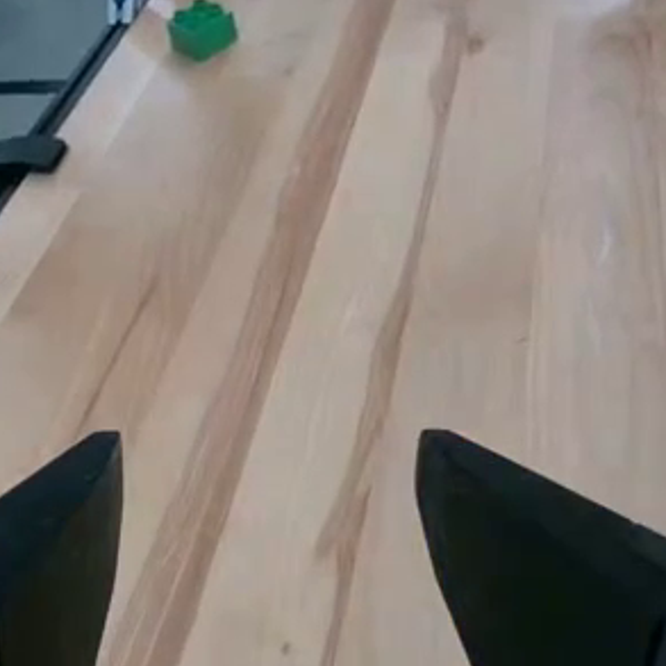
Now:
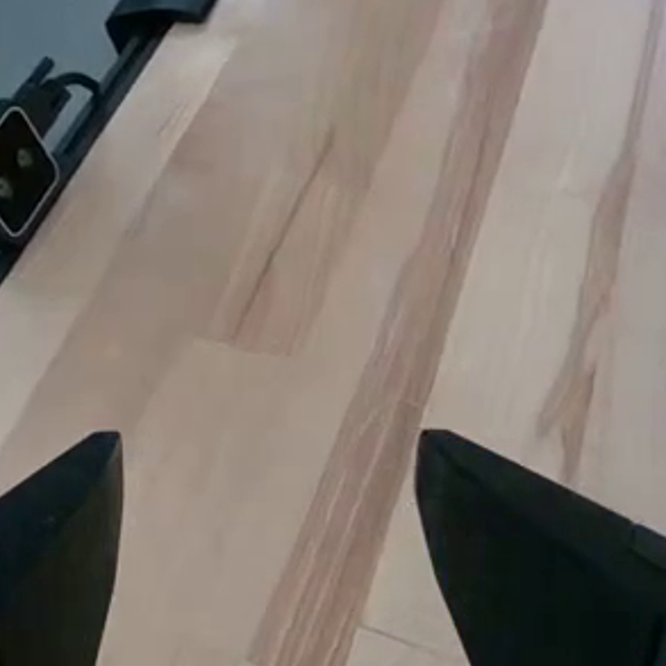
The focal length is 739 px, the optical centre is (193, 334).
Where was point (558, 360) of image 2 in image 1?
[337, 484]
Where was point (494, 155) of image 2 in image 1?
[293, 292]
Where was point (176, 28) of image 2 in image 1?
[29, 177]
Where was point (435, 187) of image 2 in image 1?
[242, 324]
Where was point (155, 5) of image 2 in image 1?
[9, 159]
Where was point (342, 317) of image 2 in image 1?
[152, 452]
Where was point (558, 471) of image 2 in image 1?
[331, 593]
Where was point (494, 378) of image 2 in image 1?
[281, 505]
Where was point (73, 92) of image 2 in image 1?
out of view
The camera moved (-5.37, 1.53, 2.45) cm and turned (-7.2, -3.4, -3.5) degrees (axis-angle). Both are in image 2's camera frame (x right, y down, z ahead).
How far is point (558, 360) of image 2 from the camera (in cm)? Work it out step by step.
Match in image 1: (337, 484)
Lens distortion: small
Without the rotation = (337, 484) rotated by (7.2, 3.4, 3.5) degrees = (373, 400)
Parallax in x = 373 − 558 = -185 px
Pixels from centre = 373 − 193 = 180 px
Depth = (focal length × move right − pixels from centre × move ahead) / parallax = (739 × (-5.37) − 180 × 2.45) / (-185) = (-3968.43 − 441) / (-185) = -4409.43 / (-185) = 23.8 cm
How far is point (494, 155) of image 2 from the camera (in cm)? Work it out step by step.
Match in image 1: (293, 292)
Lens distortion: small
Without the rotation = (293, 292) rotated by (7.2, 3.4, 3.5) degrees = (345, 205)
Parallax in x = 345 − 494 = -149 px
Pixels from centre = 345 − 193 = 152 px
Depth = (focal length × move right − pixels from centre × move ahead) / parallax = (739 × (-5.37) − 152 × 2.45) / (-149) = (-3968.43 − 372.4) / (-149) = -4340.83 / (-149) = 29.1 cm
